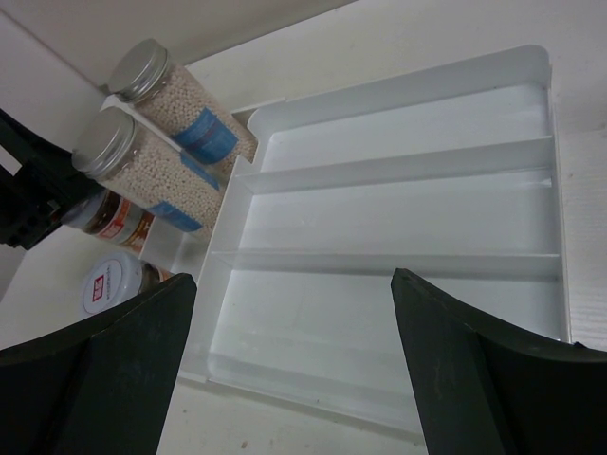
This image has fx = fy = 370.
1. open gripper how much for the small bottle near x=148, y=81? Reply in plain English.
roughly 53mm
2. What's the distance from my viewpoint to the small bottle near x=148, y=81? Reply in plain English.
About 295mm.
